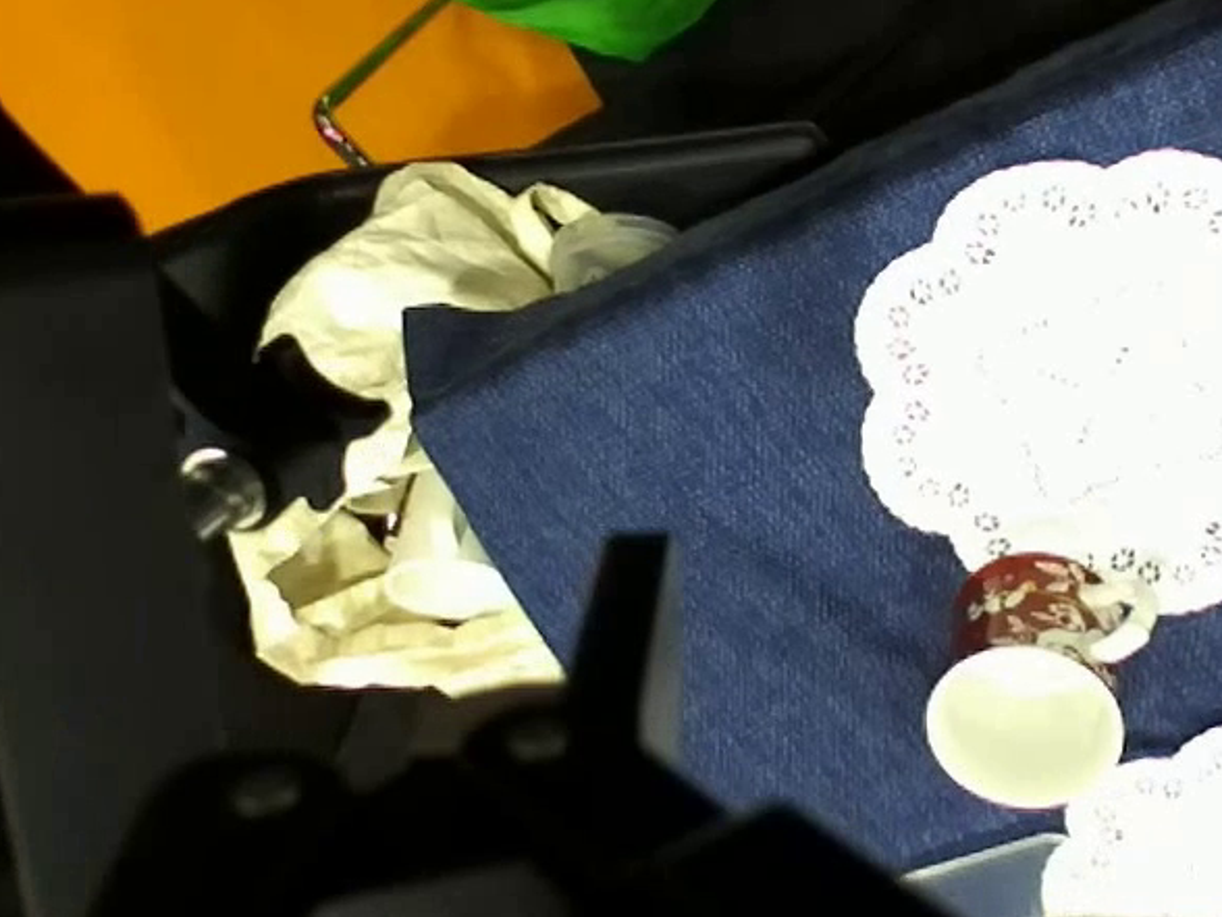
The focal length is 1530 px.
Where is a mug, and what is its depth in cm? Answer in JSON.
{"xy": [1046, 618], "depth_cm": 74.3}
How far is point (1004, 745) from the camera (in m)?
0.732
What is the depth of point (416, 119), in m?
1.570
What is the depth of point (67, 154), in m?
1.681
